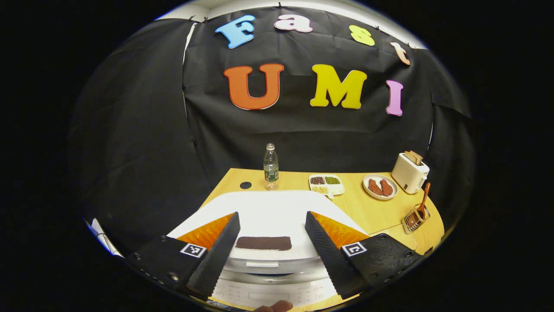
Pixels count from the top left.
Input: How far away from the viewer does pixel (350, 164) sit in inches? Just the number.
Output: 32.1
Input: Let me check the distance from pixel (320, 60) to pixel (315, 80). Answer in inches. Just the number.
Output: 5.6
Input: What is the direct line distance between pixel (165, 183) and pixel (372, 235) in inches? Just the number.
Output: 37.6
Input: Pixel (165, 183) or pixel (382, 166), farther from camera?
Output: pixel (382, 166)
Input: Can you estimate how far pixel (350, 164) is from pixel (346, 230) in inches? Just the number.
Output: 32.6
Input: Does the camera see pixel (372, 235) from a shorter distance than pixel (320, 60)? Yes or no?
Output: yes
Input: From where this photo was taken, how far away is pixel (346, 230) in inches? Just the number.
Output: 4.0
